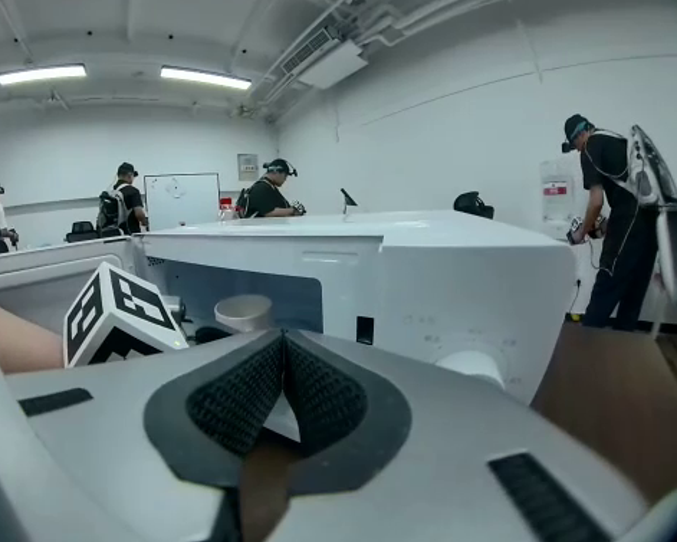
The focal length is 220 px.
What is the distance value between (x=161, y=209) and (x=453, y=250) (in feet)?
12.360

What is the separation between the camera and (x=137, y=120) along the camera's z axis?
204.8cm

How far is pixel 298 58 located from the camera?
186.9 cm

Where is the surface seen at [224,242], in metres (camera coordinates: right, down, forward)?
(-0.099, -0.023, 0.172)

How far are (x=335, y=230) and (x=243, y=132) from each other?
182.06 inches

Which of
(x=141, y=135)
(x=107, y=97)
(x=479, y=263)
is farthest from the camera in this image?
(x=141, y=135)

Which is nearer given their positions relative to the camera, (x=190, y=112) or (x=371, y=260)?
(x=371, y=260)

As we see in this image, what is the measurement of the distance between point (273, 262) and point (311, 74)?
3.254m

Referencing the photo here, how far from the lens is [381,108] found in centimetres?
233.7

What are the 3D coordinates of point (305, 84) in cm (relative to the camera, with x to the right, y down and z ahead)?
(-41.7, -312.2, 280.5)

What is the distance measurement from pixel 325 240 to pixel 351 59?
3.076m

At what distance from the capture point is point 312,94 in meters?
2.995

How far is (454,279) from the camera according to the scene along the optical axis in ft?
0.344

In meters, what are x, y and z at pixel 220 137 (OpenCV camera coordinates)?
(-2.157, -2.497, 3.166)

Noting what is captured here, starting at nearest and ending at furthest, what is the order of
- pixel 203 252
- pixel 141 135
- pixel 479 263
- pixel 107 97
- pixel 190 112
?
pixel 479 263, pixel 203 252, pixel 107 97, pixel 141 135, pixel 190 112

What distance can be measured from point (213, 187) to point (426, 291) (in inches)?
148.98

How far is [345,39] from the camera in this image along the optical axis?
5.491 ft

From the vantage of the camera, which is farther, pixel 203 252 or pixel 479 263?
pixel 203 252

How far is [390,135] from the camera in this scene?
2405 millimetres

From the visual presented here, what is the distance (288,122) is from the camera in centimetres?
359.7

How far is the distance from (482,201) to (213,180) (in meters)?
3.590

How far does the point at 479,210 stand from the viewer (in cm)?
149.7

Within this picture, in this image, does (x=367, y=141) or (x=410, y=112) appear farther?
(x=367, y=141)
